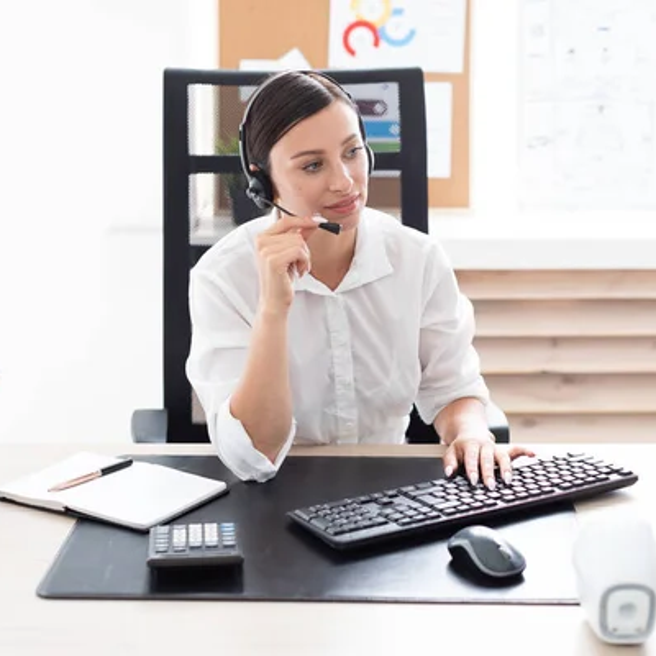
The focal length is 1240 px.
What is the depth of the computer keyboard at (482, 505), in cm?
139.4
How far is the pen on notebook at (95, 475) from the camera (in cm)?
149.8
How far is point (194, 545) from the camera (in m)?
1.267
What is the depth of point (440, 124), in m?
2.893
